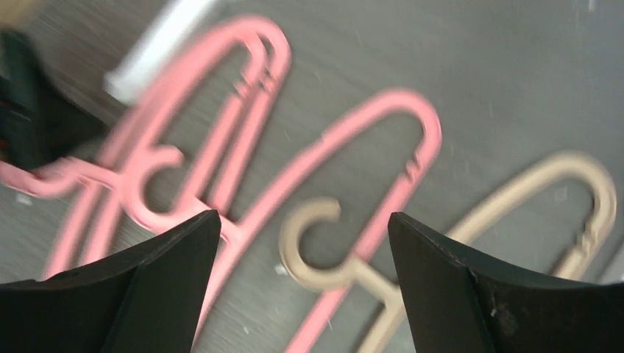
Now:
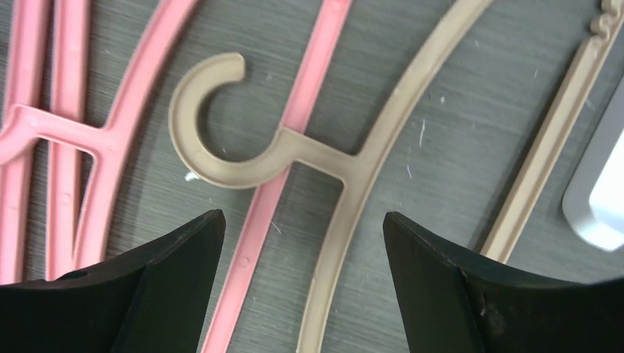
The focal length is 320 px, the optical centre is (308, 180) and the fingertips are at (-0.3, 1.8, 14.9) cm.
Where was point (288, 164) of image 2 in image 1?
[350, 281]
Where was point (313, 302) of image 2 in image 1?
out of view
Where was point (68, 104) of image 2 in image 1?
[219, 202]
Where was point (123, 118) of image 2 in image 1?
[251, 221]
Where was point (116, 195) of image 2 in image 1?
[231, 271]
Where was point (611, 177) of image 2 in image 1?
out of view
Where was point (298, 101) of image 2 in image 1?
[366, 240]
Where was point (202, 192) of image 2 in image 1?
[283, 281]
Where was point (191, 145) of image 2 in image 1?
[289, 250]
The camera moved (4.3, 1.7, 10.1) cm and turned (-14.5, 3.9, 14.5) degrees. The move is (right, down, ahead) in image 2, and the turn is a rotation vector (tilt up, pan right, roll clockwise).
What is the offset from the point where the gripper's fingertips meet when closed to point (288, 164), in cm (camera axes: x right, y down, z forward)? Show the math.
Match in image 1: (350, 281)
Lens distortion: small
Without the rotation = (350, 281) rotated by (14.5, -3.9, -14.5) degrees = (340, 187)
Shift in x = 340 − 288 = 52 px
Pixels from centre = 340 − 308 = 32 px
Depth = (focal length × move right − pixels from centre × move ahead) ÷ shift = (320 × 4.3 − 32 × 10.1) ÷ 52 = (1376 − 323.2) ÷ 52 = 1052.8 ÷ 52 = 20.2 cm
Right of the camera = (x − centre x) × depth ÷ focal length = (288 − 308) × 20.2 ÷ 320 = -1.3 cm
Down from the camera = (y − centre y) × depth ÷ focal length = (164 − 180) × 20.2 ÷ 320 = -1.0 cm
From the fingertips = (right, down, depth) − fingertips = (-1.3, -1.0, 20.2) − (-0.3, 1.8, 14.9) = (-1.0, -2.8, 5.3) cm
Between the fingers? no
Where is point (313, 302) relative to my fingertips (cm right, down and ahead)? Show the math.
Match in image 1: out of view, so can't triangulate
Depth ≈ 20.8 cm
Right of the camera = (x − centre x) × depth ÷ focal length = (313 − 308) × 20.8 ÷ 320 = 0.3 cm
Down from the camera = (y − centre y) × depth ÷ focal length = (302 − 180) × 20.8 ÷ 320 = 7.9 cm
From the fingertips = (right, down, depth) − fingertips = (0.3, 7.9, 20.8) − (-0.3, 1.8, 14.9) = (0.6, 6.1, 5.9) cm
Between the fingers? no
